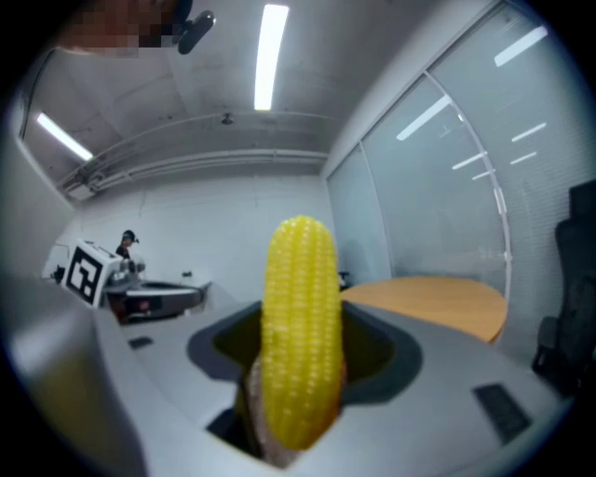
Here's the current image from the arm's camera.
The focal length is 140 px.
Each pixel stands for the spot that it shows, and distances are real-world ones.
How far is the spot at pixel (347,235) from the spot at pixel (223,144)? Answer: around 281.9 cm
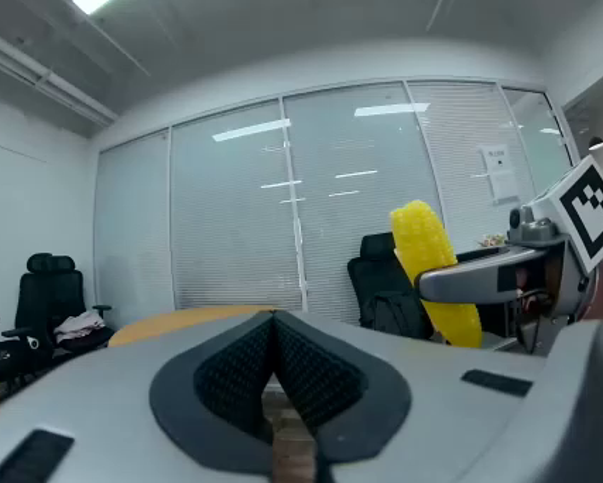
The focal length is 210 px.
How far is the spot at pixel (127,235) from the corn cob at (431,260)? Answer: around 229.9 cm
